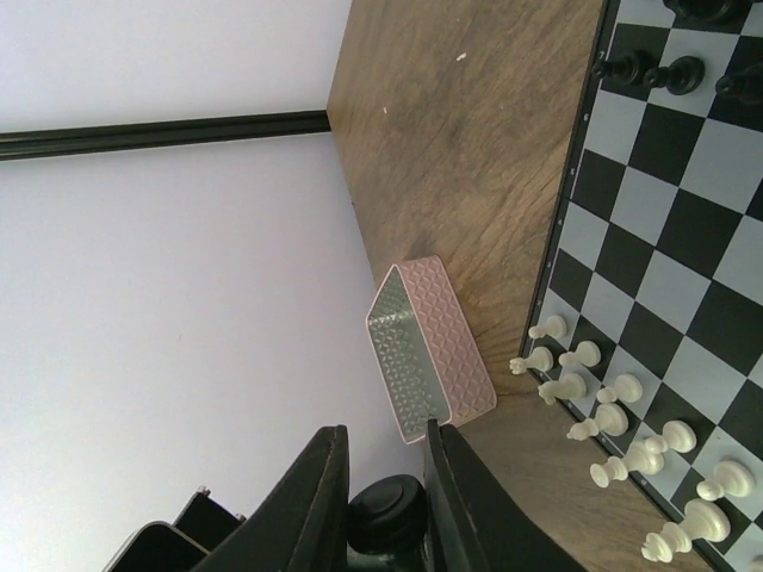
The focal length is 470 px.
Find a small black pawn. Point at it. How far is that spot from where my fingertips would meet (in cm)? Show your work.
Where the fingertips would meet: at (386, 453), depth ≈ 9.5 cm
Small black pawn: at (682, 78), depth ≈ 19.7 cm
Forward = object depth - fingertip depth = 19.7 - 9.5 = 10.2 cm
Right of the fingertips ≈ 12.8 cm
Down from the fingertips ≈ -12.4 cm
Total distance = √(forward² + right² + down²) = √(10.2² + 12.8² + (-12.4)²) = 20.5 cm
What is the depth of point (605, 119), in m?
0.248
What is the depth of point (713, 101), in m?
0.195
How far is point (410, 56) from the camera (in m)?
0.477
